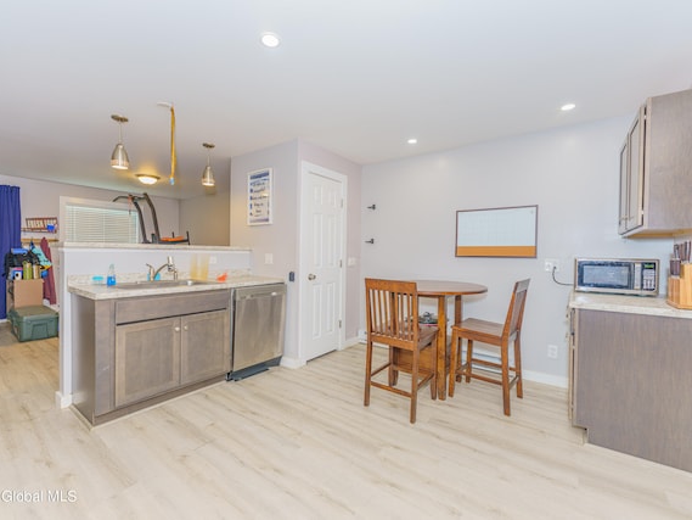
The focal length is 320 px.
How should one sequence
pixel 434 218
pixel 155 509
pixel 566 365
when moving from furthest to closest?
pixel 434 218 → pixel 566 365 → pixel 155 509

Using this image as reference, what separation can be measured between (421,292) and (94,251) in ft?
8.59

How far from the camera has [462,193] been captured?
3.51 m

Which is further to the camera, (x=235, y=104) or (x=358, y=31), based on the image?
(x=235, y=104)

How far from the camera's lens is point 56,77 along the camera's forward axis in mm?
2187

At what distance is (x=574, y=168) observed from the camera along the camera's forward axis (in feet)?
9.61

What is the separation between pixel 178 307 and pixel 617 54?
3.36 m

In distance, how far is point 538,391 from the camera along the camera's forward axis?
285cm

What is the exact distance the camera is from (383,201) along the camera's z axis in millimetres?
4085

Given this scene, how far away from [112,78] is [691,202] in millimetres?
3661

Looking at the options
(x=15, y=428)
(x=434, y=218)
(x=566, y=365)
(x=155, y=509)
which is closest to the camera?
(x=155, y=509)

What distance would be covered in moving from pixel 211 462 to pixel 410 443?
1.20 m

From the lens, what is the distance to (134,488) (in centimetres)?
161

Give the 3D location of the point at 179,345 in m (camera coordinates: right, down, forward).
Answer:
(-1.31, 0.67, 2.52)

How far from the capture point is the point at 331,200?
3.79 m

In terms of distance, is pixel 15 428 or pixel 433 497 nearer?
pixel 433 497

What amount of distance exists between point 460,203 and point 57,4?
3352 mm

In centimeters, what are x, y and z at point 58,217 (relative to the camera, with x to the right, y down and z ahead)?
(-507, -75, 562)

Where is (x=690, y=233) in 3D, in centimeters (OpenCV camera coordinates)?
(236, -18, 224)

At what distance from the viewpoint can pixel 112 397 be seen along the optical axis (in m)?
2.17

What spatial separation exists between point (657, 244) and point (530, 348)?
1.31 meters

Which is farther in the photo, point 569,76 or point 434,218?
point 434,218

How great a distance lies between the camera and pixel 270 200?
351cm
